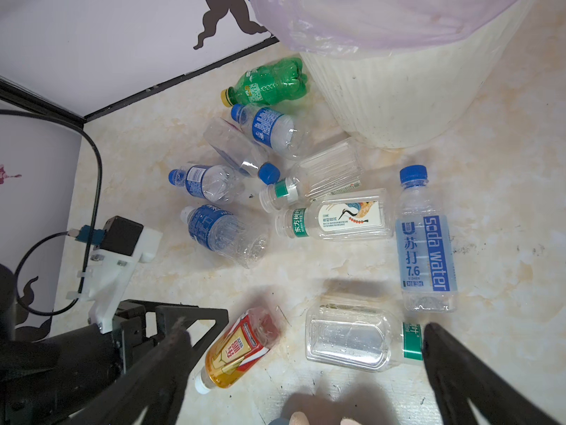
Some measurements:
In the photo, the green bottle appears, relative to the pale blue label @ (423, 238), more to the left.
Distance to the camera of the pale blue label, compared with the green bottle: closer.
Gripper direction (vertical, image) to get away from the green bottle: down.
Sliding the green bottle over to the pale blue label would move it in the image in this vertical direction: down.
